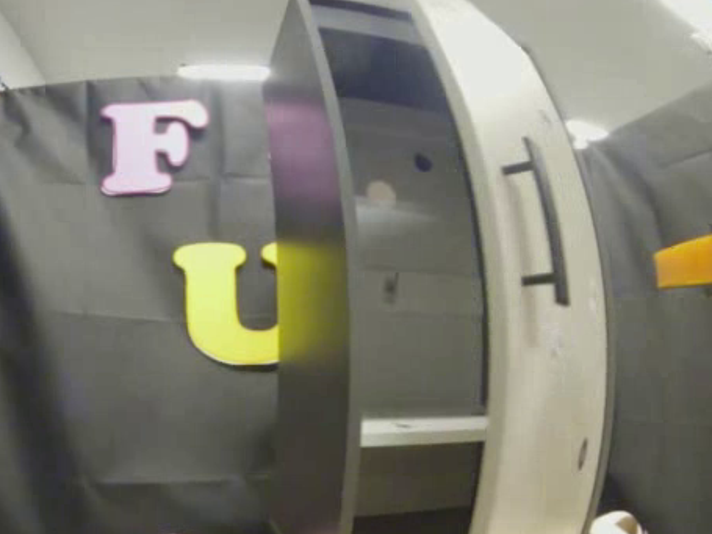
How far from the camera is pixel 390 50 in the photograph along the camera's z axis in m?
0.736

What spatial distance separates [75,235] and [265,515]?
0.856m

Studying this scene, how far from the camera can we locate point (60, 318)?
932mm

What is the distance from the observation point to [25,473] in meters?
0.795

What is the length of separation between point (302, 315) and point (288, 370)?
0.117m

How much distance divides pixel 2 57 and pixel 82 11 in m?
0.602

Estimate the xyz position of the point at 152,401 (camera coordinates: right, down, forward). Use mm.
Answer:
(-421, 323, 950)

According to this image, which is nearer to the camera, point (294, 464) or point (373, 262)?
point (294, 464)

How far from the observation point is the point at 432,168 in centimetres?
98.1

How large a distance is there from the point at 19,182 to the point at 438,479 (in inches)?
46.97

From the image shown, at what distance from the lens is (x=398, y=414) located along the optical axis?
2.608ft

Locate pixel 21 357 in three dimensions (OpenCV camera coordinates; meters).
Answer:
(-0.704, 0.209, 0.867)

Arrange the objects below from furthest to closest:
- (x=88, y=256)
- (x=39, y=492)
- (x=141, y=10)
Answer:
(x=141, y=10) → (x=88, y=256) → (x=39, y=492)

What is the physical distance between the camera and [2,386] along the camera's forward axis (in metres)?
0.837

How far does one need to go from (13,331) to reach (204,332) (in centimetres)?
43.3

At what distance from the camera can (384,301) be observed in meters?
0.863

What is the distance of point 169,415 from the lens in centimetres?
95.3

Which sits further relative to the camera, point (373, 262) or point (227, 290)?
point (227, 290)

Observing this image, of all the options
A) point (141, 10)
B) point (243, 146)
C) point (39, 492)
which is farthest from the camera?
point (141, 10)

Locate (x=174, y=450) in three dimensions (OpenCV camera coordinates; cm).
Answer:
(-36.5, 43.9, 93.1)

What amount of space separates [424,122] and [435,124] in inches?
1.07

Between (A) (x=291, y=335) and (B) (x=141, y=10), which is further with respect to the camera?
(B) (x=141, y=10)

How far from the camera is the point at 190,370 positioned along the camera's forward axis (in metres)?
1.007
